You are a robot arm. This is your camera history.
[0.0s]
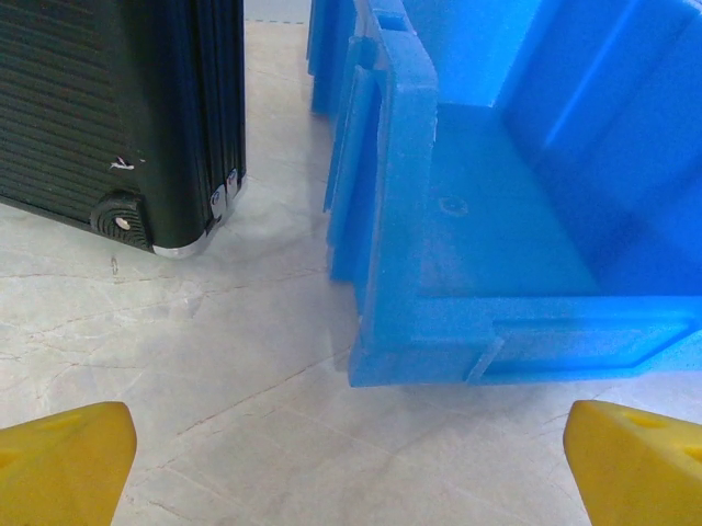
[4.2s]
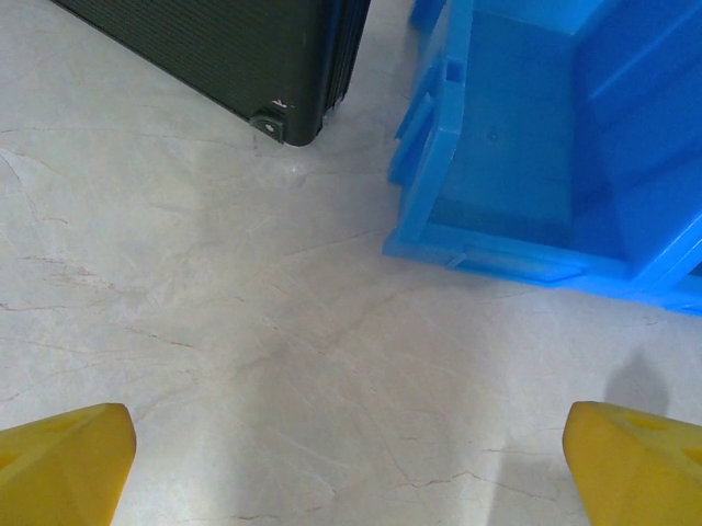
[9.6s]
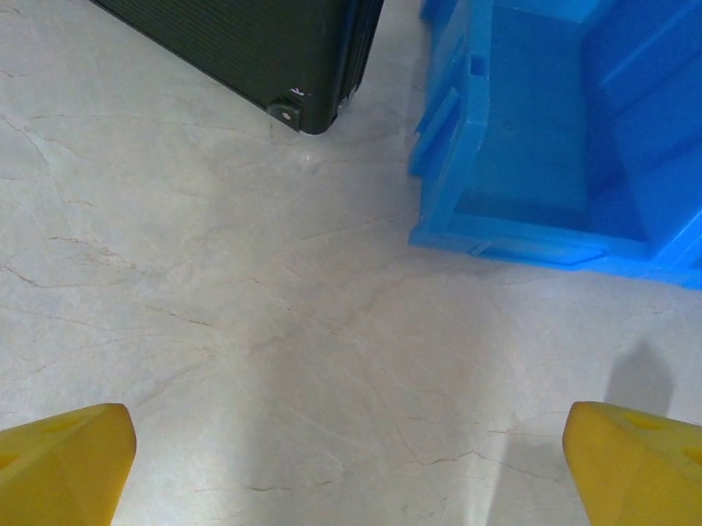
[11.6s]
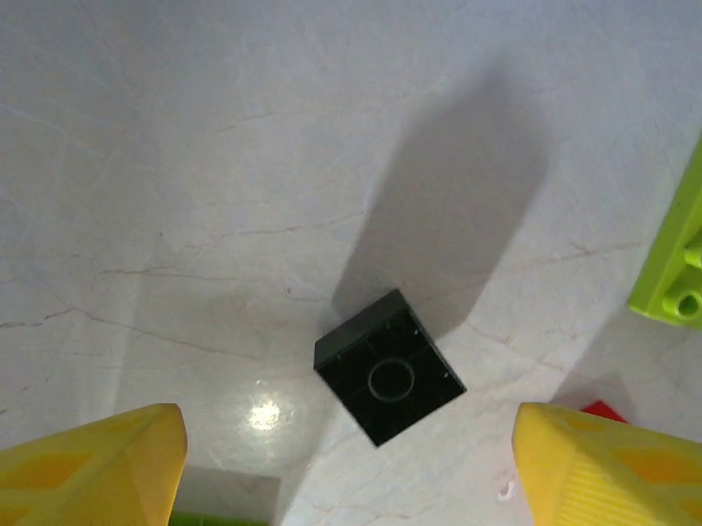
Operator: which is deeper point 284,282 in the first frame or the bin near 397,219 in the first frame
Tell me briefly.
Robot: Looks like point 284,282 in the first frame.
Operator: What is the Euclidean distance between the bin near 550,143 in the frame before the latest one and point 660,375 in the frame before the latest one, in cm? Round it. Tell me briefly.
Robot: They're about 19 centimeters apart.
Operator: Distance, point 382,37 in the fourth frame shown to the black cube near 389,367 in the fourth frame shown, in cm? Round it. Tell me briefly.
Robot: It's about 9 centimeters.
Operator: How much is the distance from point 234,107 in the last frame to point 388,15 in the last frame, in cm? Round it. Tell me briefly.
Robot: 5 centimeters or so.
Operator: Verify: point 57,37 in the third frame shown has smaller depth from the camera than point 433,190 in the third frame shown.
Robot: No.
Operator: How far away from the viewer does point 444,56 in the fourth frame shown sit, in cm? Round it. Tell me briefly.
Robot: It's about 12 centimeters away.
